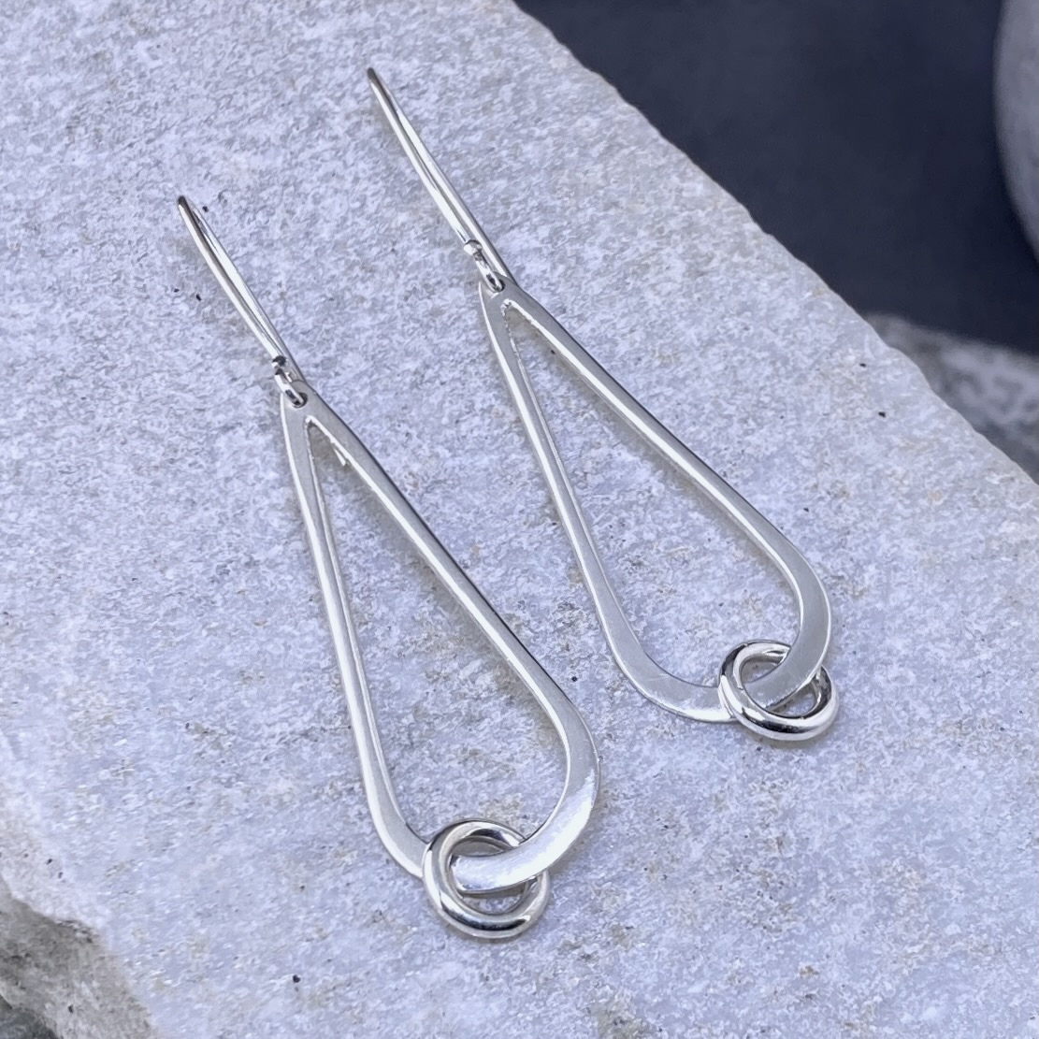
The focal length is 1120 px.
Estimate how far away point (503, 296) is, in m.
0.091
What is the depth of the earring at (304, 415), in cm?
9.1
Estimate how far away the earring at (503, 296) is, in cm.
9.5
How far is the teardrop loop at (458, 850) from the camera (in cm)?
9.1
